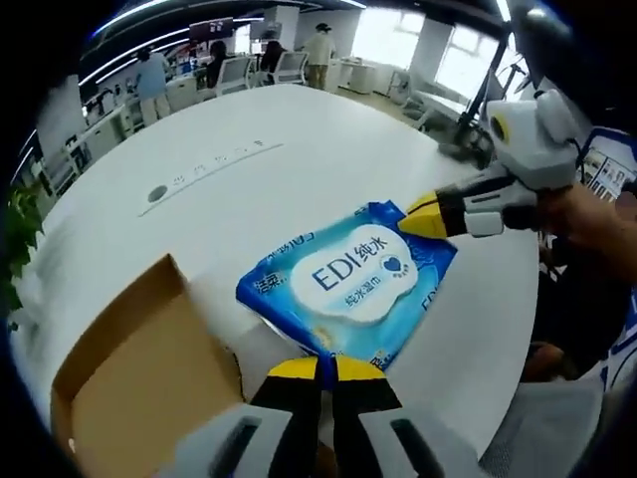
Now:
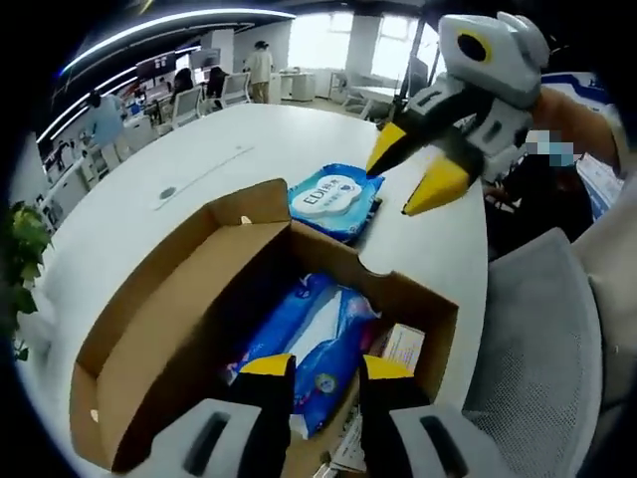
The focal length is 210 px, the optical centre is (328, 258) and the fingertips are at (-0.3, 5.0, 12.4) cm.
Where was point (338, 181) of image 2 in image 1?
[384, 245]
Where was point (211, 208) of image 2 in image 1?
[175, 261]
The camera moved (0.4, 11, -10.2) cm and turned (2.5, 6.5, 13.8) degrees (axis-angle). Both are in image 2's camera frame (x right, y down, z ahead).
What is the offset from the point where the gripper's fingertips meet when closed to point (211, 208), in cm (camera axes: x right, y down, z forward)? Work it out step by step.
Same point in image 1: (175, 261)
Lens distortion: too large to triangulate
Estimated depth ≈ 24.3 cm
Right of the camera ≈ -15.5 cm
Down from the camera ≈ -6.7 cm
From the fingertips = (right, down, depth) - fingertips = (-15.5, -6.7, 24.3) - (-0.3, 5.0, 12.4) = (-15.2, -11.7, 11.9) cm
Would closing now pinch that exact spot? no
